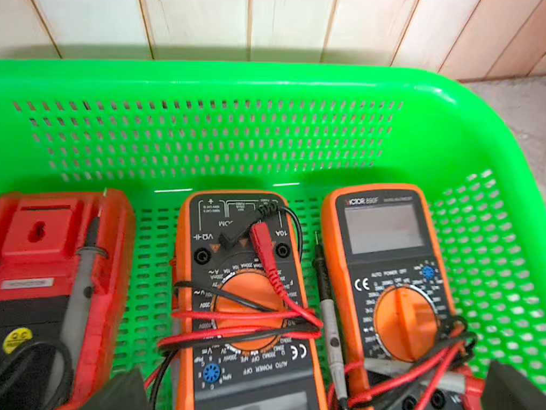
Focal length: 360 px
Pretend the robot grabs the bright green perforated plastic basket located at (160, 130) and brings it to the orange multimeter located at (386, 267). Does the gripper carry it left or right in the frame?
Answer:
right
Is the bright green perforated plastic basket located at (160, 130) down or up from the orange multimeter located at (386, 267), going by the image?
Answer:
up
